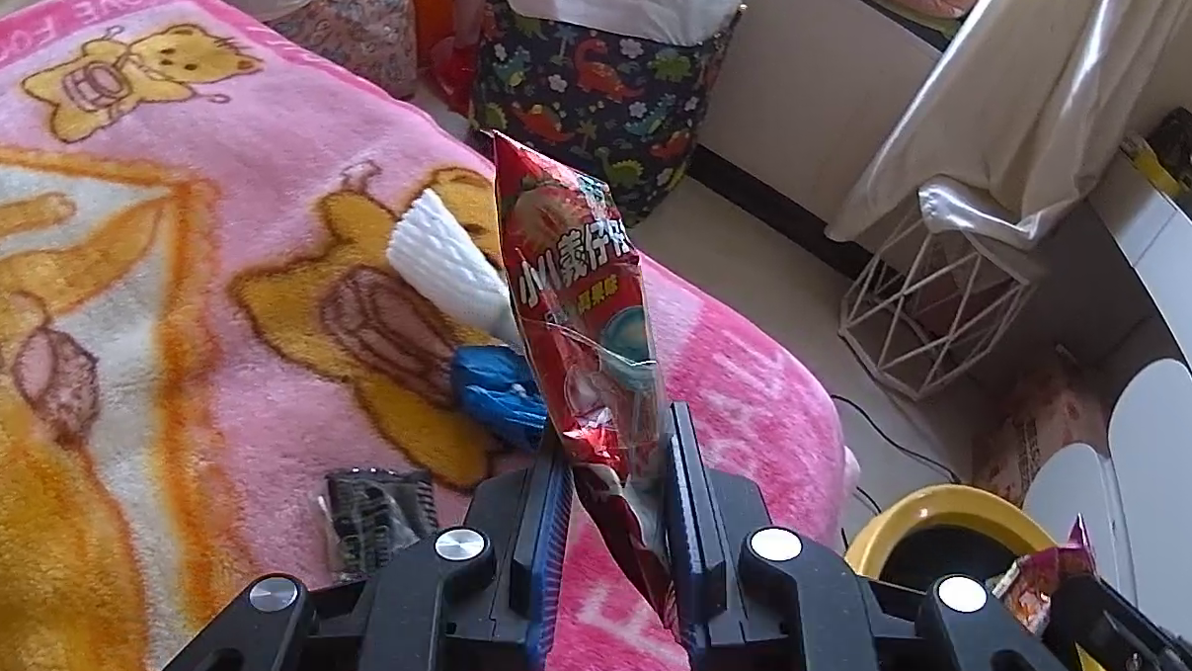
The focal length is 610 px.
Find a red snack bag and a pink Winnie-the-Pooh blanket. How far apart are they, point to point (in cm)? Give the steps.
Red snack bag: at (569, 262), depth ~ 11.7 cm
Pink Winnie-the-Pooh blanket: at (114, 311), depth ~ 23.5 cm
Gap in the image plane ~ 24.6 cm
Depth gap = 23.5 - 11.7 = 11.8 cm
Straight-line distance = sqrt(gap in the image plane**2 + depth gap**2) = sqrt(24.6**2 + 11.8**2) = 27.3 cm
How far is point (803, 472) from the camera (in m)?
0.34
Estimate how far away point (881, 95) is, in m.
1.28
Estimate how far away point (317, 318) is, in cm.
28.9
